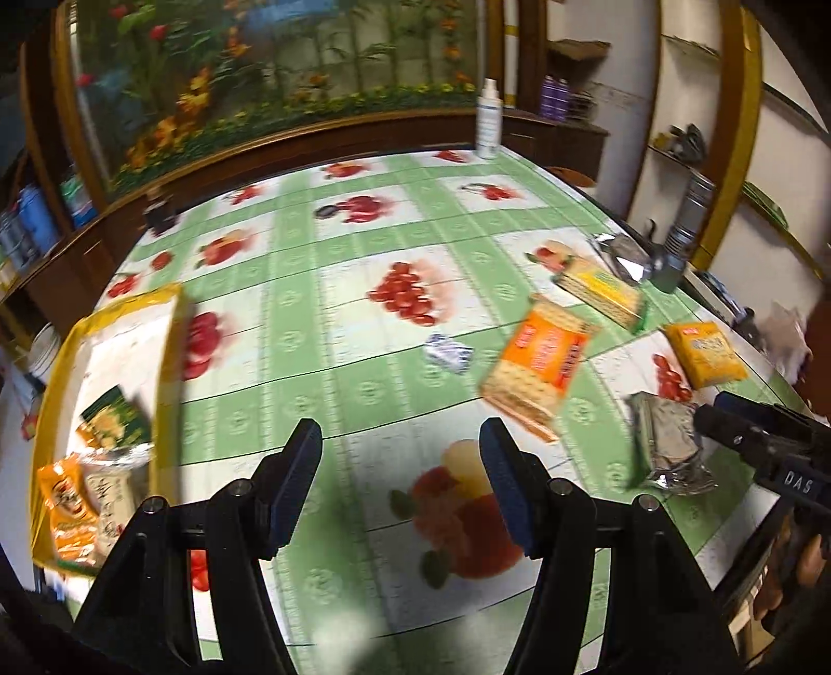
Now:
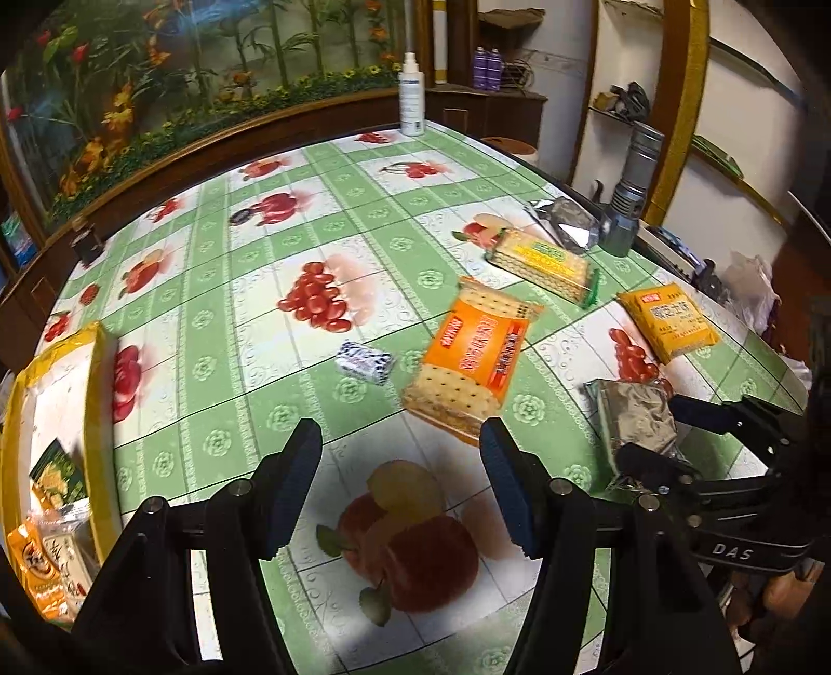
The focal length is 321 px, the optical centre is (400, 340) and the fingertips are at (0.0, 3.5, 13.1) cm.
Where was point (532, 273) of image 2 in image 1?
[592, 297]
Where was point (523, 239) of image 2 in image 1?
[586, 267]
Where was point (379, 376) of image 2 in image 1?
[462, 365]
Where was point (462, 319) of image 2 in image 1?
[534, 327]
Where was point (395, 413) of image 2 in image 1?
[472, 399]
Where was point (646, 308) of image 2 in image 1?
[686, 339]
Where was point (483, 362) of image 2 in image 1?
[551, 365]
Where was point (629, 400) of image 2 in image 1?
[666, 413]
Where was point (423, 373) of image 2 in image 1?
[501, 367]
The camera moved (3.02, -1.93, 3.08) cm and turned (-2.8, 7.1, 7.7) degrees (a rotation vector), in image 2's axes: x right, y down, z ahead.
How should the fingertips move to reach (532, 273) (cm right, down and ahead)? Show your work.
Match in image 1: (592, 297)
Lens distortion: too large to triangulate
Depth ≈ 25.4 cm
Right of the camera ≈ 11.3 cm
Down from the camera ≈ -5.8 cm
From the fingertips = (right, down, depth) - fingertips = (11.3, -5.8, 25.4) - (0.0, 3.5, 13.1) = (11.3, -9.3, 12.3) cm
Between the fingers? no
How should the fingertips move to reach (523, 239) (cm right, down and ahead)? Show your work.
Match in image 1: (586, 267)
Lens distortion: too large to triangulate
Depth ≈ 26.9 cm
Right of the camera ≈ 11.3 cm
Down from the camera ≈ -9.3 cm
From the fingertips = (right, down, depth) - fingertips = (11.3, -9.3, 26.9) - (0.0, 3.5, 13.1) = (11.3, -12.8, 13.8) cm
Between the fingers? no
